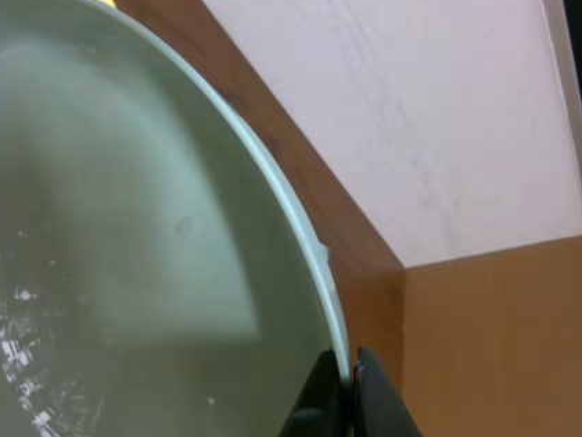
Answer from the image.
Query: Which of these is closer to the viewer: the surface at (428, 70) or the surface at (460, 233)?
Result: The surface at (428, 70).
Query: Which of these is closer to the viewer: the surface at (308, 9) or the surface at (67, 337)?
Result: The surface at (67, 337).
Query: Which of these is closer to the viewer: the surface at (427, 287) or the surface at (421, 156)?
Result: The surface at (421, 156).
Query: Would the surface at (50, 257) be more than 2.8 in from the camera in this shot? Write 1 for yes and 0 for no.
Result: 1
